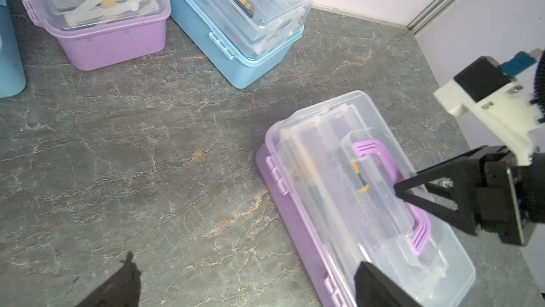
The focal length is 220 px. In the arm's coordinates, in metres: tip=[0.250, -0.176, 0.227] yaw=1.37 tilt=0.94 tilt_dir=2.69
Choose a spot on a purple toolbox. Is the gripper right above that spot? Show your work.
Purple toolbox: pixel (97, 2)
Where the gripper would land: (186, 265)
Gap right in the picture ≈ -0.141 m
Gap up in the picture ≈ 0.261 m
Picture right, in the arm's axes = (cos(yaw), sin(yaw)) = (cos(1.37), sin(1.37)) = (0.199, 0.980)
Picture up, in the arm's axes = (-sin(yaw), cos(yaw)) = (-0.980, 0.199)
Move = gap right × picture right + gap up × picture up = -0.141 × (0.199, 0.980) + 0.261 × (-0.980, 0.199) = (-0.284, -0.086) m
Target = tip + move = (0.250, -0.176) + (-0.284, -0.086) = (-0.034, -0.262) m
Length of the move = √((-0.284)² + (-0.086)²) = 0.297 m
Lined up (within 0.02 m)? 0.297 ≥ 0.02, so no
